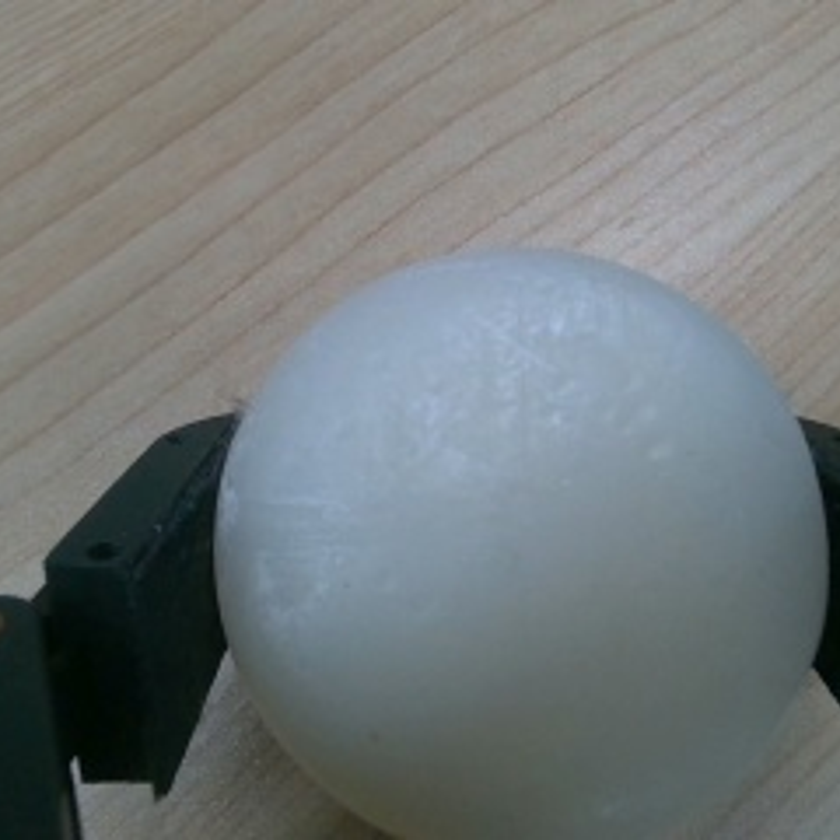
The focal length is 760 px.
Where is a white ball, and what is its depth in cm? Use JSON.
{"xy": [519, 544], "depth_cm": 6.7}
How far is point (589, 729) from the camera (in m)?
0.067
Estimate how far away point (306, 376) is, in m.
0.077
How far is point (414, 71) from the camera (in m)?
0.127
